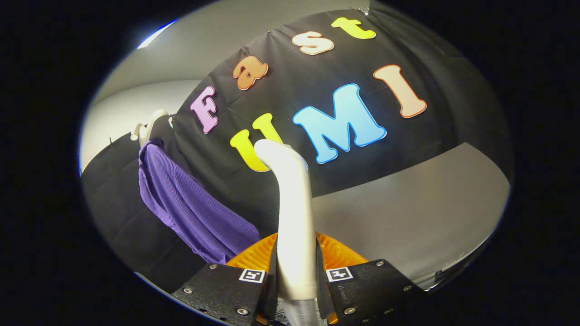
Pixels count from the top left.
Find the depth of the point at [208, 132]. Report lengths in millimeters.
~857 mm
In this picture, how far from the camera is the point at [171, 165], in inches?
~9.8 in
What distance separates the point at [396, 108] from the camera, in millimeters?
~477 mm
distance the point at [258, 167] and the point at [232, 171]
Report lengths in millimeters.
~213 mm
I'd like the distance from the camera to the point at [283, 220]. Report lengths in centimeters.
~11.7 cm
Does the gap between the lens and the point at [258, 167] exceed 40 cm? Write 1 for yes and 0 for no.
1
